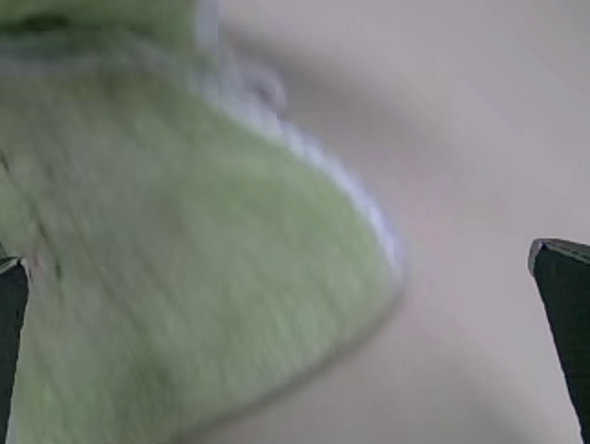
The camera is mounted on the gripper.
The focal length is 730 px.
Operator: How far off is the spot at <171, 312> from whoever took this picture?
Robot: 18.7 centimeters
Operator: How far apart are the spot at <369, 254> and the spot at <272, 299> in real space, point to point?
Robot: 4.0 centimeters
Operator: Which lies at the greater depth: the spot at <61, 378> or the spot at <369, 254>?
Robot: the spot at <369, 254>
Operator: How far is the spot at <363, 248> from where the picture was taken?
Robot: 22.7 centimeters
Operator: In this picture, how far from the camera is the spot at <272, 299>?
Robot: 20.0 centimeters
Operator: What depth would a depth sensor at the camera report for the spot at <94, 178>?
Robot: 21.1 centimeters
